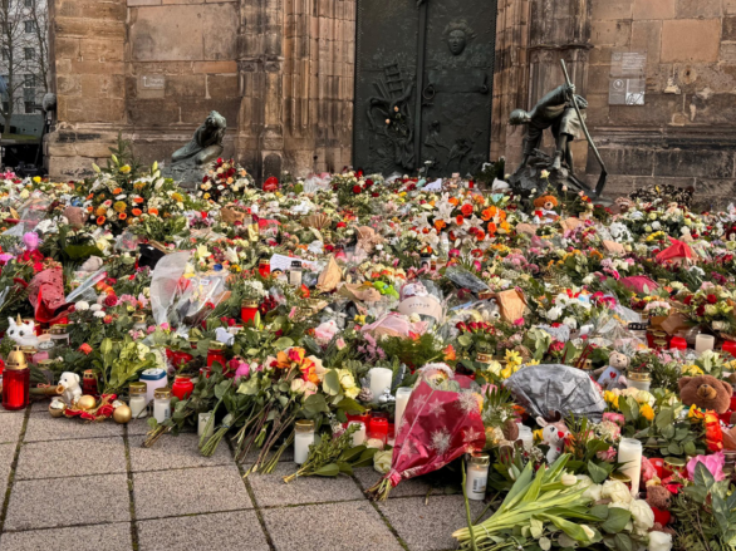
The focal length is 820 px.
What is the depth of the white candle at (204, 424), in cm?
324.6
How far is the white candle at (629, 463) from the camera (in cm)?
265.0
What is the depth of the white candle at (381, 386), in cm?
337.3
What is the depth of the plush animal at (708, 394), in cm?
318.3
